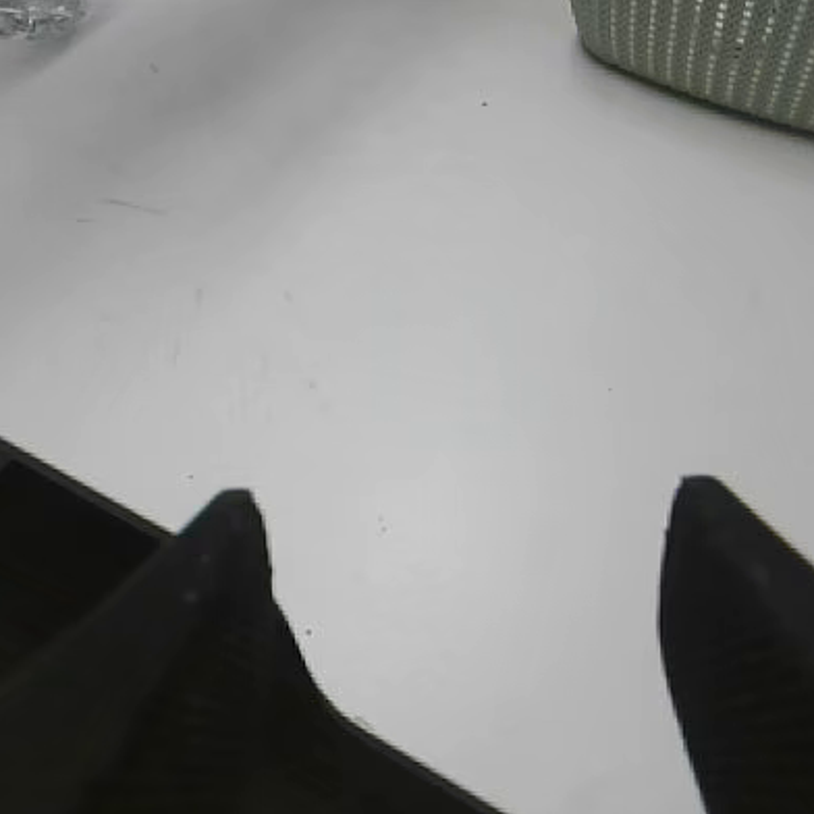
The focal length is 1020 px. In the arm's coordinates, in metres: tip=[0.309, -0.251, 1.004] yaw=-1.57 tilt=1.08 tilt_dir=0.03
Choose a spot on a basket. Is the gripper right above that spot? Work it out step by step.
Basket: at (804, 9)
Where the gripper would land: below the picture
Error right in the picture ≈ 0.140 m
Error up in the picture ≈ 0.325 m
Picture right, in the arm's axes = (cos(yaw), sin(yaw)) = (cos(-1.57), sin(-1.57)) = (0.001, -1.000)
Picture up, in the arm's axes = (-sin(yaw), cos(yaw)) = (1.000, 0.001)
Move = error right · picture right + error up · picture up = 0.140 · (0.001, -1.000) + 0.325 · (1.000, 0.001) = (0.325, -0.140) m
Target = tip + move = (0.309, -0.251) + (0.325, -0.140) = (0.634, -0.391) m
Length of the move = √(0.325² + (-0.140)²) = 0.354 m
Lined up (within 0.02 m)? 0.354 ≥ 0.02, so no
